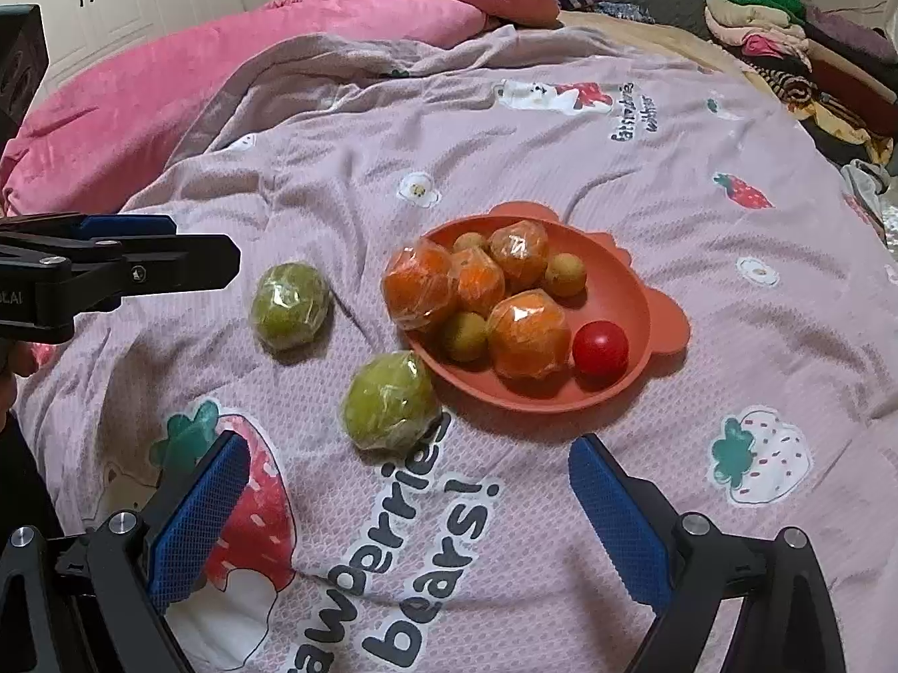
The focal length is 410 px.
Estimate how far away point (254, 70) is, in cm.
38.3
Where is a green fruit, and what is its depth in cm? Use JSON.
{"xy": [392, 405], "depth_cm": 17.5}
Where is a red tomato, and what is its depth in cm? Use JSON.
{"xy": [600, 345], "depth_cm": 17.5}
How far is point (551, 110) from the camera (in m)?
0.401
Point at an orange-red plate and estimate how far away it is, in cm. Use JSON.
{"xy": [655, 327], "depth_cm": 18.0}
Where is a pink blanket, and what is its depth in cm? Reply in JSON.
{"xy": [103, 137], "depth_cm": 33.8}
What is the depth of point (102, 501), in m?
0.182
